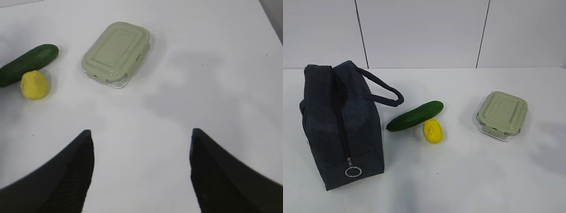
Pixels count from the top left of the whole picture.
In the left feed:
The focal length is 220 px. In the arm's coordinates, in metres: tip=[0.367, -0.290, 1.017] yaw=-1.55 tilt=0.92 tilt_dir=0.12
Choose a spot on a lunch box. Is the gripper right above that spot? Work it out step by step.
Lunch box: pixel (115, 53)
Spot straight below the gripper: (159, 189)
Gap right in the image ≈ -0.068 m
Gap up in the image ≈ 0.238 m
Image right, in the arm's axes = (cos(yaw), sin(yaw)) = (cos(-1.55), sin(-1.55)) = (0.021, -1.000)
Image up, in the arm's axes = (-sin(yaw), cos(yaw)) = (1.000, 0.021)
Move = gap right × image right + gap up × image up = -0.068 × (0.021, -1.000) + 0.238 × (1.000, 0.021) = (0.237, 0.073) m
New position = tip + move = (0.367, -0.290) + (0.237, 0.073) = (0.604, -0.217) m
Length of the move = √(0.237² + 0.073²) = 0.248 m
Lined up (within 0.02 m)? 0.248 ≥ 0.02, so no
